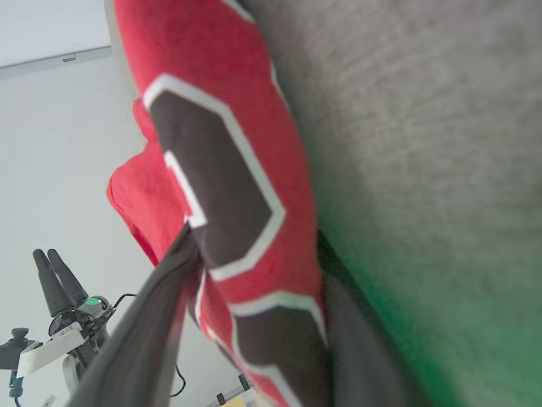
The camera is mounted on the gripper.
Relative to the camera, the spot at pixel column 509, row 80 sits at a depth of forty millimetres.
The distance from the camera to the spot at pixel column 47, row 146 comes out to seven hundred thirty-seven millimetres.
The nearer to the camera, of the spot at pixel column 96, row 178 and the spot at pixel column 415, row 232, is the spot at pixel column 415, row 232.
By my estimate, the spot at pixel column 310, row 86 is seventy-two millimetres from the camera.
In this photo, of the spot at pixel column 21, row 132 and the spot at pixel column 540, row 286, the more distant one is the spot at pixel column 21, row 132.
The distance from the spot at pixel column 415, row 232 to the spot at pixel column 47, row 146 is nine hundred seventy-two millimetres.
